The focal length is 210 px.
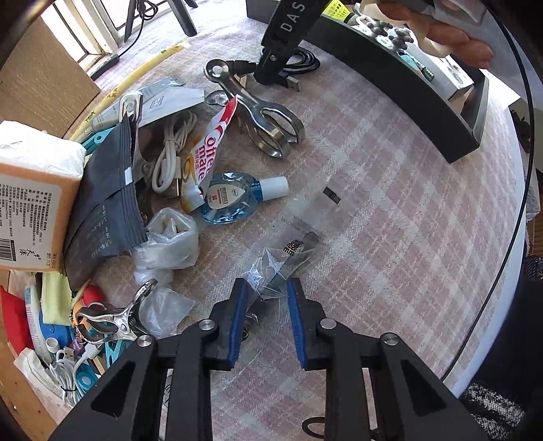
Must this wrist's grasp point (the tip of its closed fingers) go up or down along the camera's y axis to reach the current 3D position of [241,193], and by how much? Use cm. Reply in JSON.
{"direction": "up", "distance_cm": 5.9}

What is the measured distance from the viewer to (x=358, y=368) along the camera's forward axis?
0.052 meters

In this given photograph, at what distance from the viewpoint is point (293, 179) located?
149 millimetres

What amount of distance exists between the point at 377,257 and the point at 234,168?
0.127 metres

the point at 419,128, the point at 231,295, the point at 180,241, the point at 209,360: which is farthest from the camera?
the point at 419,128

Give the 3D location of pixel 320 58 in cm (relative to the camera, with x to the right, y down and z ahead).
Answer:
(5.9, -19.3, 17.0)

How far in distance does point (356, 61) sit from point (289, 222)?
0.589 feet

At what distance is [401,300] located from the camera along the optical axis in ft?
0.453

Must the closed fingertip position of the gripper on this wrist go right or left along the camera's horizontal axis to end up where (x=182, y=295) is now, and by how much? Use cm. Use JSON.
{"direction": "left", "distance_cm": 5.7}

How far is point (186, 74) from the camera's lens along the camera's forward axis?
16.5 cm

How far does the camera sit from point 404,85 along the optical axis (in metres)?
0.124

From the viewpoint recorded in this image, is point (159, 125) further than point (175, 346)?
Yes

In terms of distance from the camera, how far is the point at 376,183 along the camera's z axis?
0.493 ft

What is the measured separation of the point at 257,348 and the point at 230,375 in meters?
0.033

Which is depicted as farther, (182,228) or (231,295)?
(182,228)

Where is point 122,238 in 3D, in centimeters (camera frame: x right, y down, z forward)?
(-8.0, 0.4, 9.3)

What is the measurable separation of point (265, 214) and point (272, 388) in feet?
0.444

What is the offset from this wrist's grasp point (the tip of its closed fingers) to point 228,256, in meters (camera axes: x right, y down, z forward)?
(-0.027, -0.017, 0.011)

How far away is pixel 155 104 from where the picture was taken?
0.428 ft

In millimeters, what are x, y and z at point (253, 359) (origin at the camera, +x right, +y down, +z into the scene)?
(-11, 95, 132)

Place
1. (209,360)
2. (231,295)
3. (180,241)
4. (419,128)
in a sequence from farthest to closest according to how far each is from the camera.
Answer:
(419,128), (180,241), (231,295), (209,360)

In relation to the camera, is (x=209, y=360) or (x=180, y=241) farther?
(x=180, y=241)

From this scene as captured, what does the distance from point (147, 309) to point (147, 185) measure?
3.61 inches

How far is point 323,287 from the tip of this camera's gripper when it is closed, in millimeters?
41

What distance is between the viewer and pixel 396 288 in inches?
5.49

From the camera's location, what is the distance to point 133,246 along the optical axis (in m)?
0.096

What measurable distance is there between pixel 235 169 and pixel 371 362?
145 millimetres
